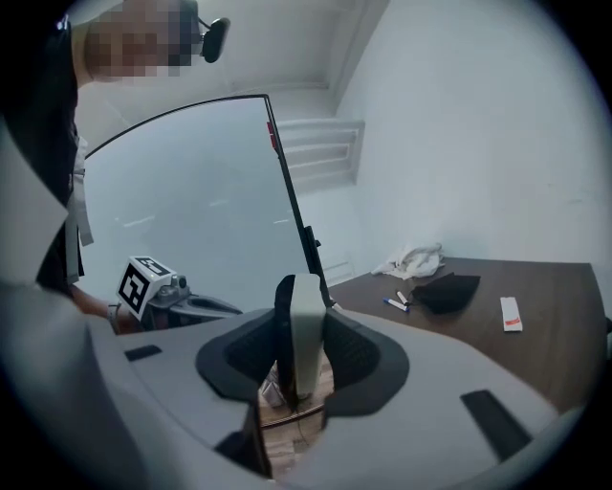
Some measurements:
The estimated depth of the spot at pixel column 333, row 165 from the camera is one hundred sixty-two centimetres.
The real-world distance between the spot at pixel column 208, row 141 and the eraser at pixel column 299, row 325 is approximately fifty-seven centimetres.
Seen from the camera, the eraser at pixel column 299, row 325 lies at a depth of nine centimetres.
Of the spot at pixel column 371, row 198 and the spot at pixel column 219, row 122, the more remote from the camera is the spot at pixel column 371, row 198.
